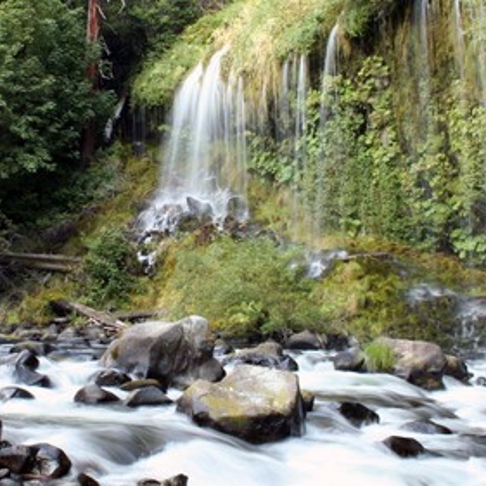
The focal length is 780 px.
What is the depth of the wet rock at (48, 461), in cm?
557.8
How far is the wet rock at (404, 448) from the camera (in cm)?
669.5
